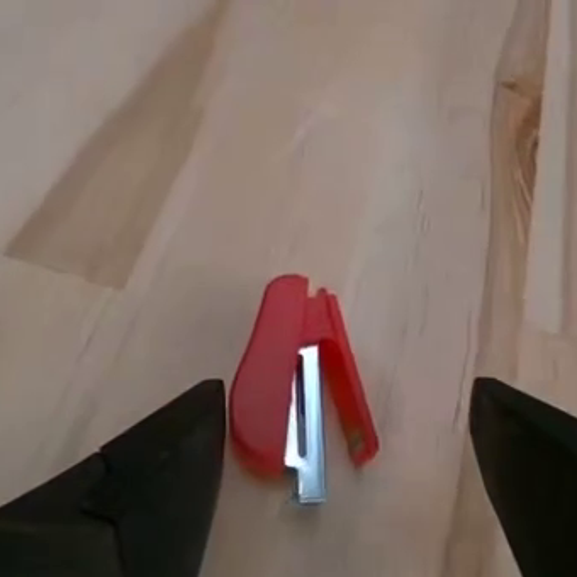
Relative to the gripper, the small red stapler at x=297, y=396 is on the left.
